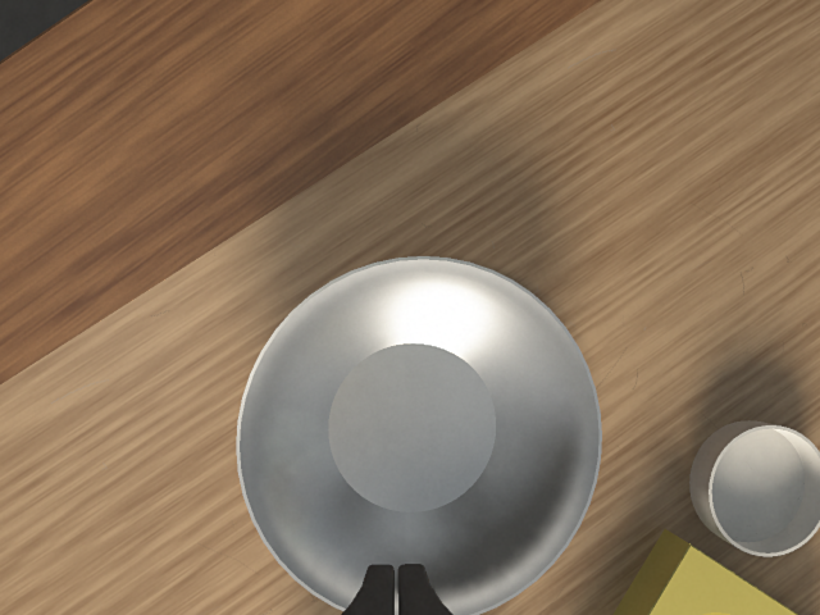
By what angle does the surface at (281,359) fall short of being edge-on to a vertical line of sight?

40°.

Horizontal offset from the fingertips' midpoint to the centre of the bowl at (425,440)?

3 centimetres.

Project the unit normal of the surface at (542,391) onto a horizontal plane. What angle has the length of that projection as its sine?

41°.

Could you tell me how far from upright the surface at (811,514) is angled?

1°.

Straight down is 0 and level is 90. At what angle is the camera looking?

7°.

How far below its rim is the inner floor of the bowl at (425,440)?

3 centimetres.

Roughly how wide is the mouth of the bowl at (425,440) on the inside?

13 centimetres.

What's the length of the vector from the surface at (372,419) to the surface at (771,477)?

18 centimetres.

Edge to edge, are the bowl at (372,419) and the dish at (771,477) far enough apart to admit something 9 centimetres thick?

No.

